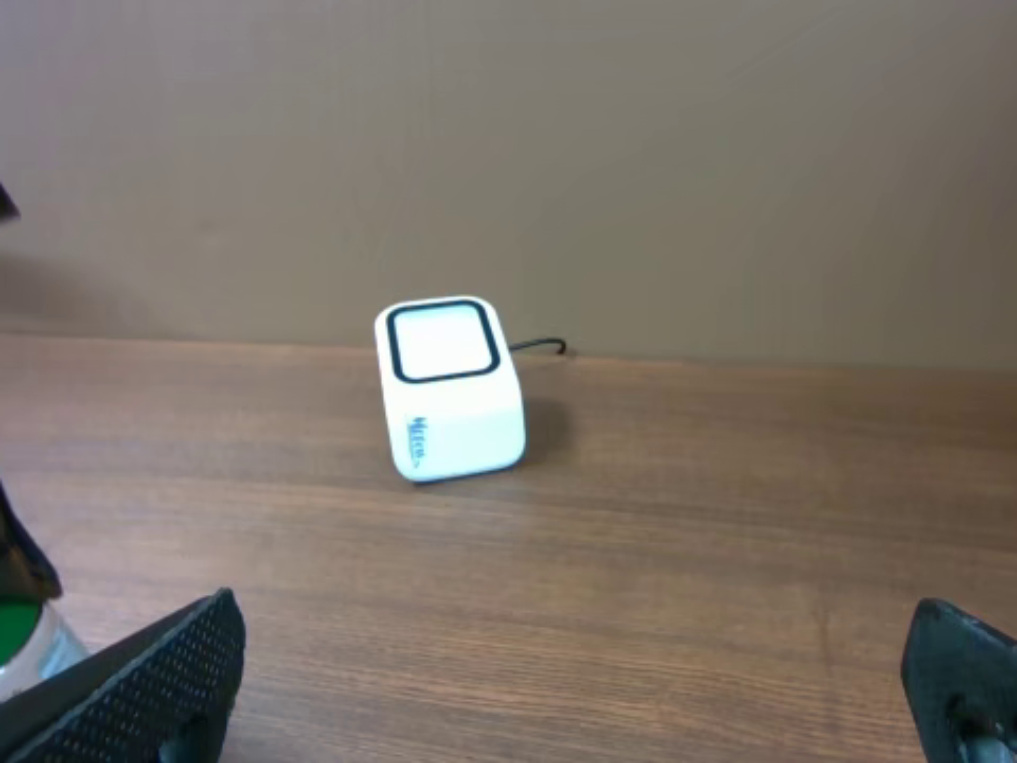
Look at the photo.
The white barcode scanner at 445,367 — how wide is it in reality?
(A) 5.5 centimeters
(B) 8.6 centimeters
B

